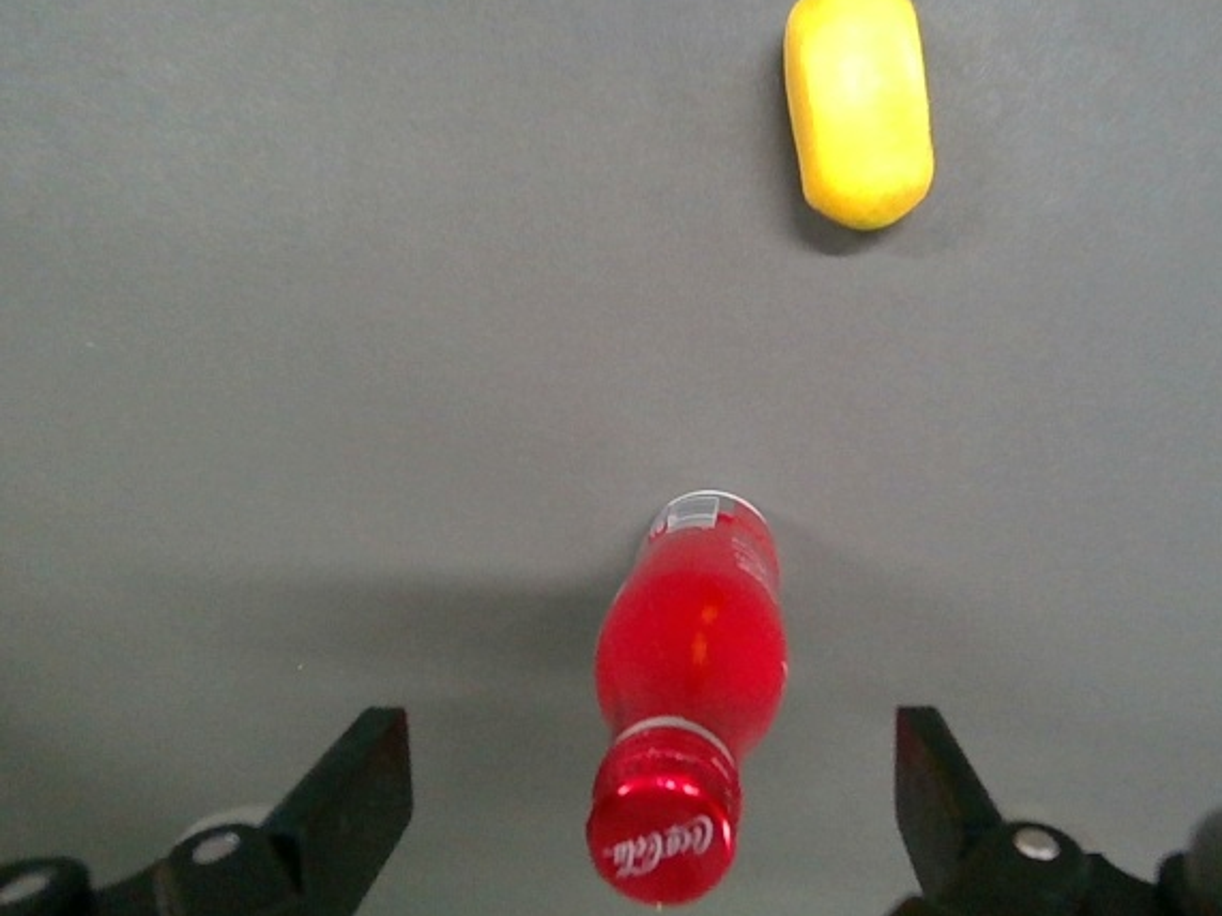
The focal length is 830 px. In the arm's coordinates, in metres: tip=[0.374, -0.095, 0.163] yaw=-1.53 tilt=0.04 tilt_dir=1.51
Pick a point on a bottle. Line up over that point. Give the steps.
Bottle: pixel (692, 640)
Spot straight below the gripper: (643, 722)
Offset right in the picture ≈ 0.007 m
Offset up in the picture ≈ 0.002 m
Picture right, in the arm's axes = (cos(yaw), sin(yaw)) = (cos(-1.53), sin(-1.53)) = (0.041, -0.999)
Picture up, in the arm's axes = (-sin(yaw), cos(yaw)) = (0.999, 0.041)
Move = offset right · picture right + offset up · picture up = 0.007 · (0.041, -0.999) + 0.002 · (0.999, 0.041) = (0.002, -0.007) m
Goal = tip + move = (0.374, -0.095) + (0.002, -0.007) = (0.376, -0.102) m
Length of the move = √(0.002² + (-0.007)²) = 0.007 m
Lined up before the move (within 0.02 m)? 0.007 < 0.02, so yes
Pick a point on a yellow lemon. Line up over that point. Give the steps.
Yellow lemon: pixel (852, 48)
Spot straight below the gripper: (643, 722)
Offset right in the picture ≈ 0.058 m
Offset up in the picture ≈ 0.162 m
Picture right, in the arm's axes = (cos(yaw), sin(yaw)) = (cos(-1.53), sin(-1.53)) = (0.041, -0.999)
Picture up, in the arm's axes = (-sin(yaw), cos(yaw)) = (0.999, 0.041)
Move = offset right · picture right + offset up · picture up = 0.058 · (0.041, -0.999) + 0.162 · (0.999, 0.041) = (0.164, -0.051) m
Goal = tip + move = (0.374, -0.095) + (0.164, -0.051) = (0.538, -0.146) m
Length of the move = √(0.164² + (-0.051)²) = 0.172 m
Lined up before the move (within 0.02 m)? 0.172 ≥ 0.02, so no
